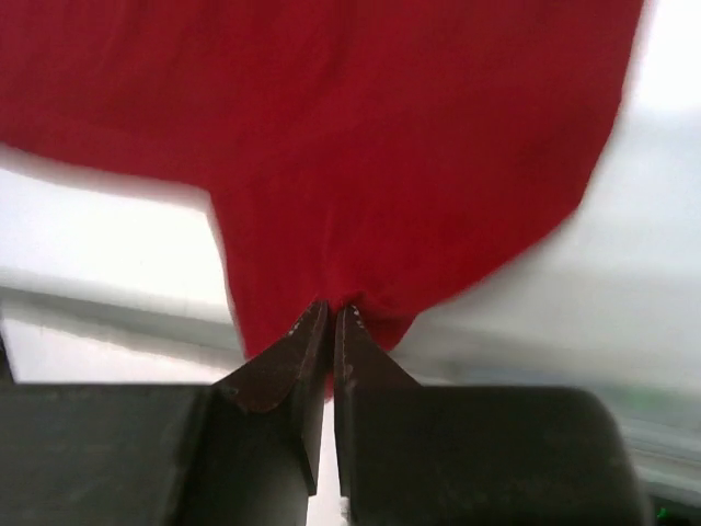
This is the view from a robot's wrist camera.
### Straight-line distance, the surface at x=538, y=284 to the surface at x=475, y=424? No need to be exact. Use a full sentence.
The Euclidean distance from the surface at x=538, y=284 to the surface at x=475, y=424 measures 19cm.

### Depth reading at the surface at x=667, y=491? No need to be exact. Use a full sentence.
The distance between the lens and the surface at x=667, y=491 is 19cm.

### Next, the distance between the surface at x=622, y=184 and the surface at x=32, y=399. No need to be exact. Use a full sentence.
The surface at x=622, y=184 and the surface at x=32, y=399 sit about 21cm from each other.

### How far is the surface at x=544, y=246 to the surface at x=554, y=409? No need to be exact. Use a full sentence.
The 3D distance between the surface at x=544, y=246 and the surface at x=554, y=409 comes to 18cm.

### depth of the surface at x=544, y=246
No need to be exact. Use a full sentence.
The surface at x=544, y=246 has a depth from the camera of 20cm.

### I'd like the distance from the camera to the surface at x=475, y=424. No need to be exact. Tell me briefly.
The surface at x=475, y=424 lies at roughly 3cm from the camera.

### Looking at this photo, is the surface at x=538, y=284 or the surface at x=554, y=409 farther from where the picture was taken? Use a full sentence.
As for the surface at x=538, y=284 and the surface at x=554, y=409, the farther away is the surface at x=538, y=284.

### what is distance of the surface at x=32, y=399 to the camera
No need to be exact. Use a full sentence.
The surface at x=32, y=399 has a depth from the camera of 3cm.

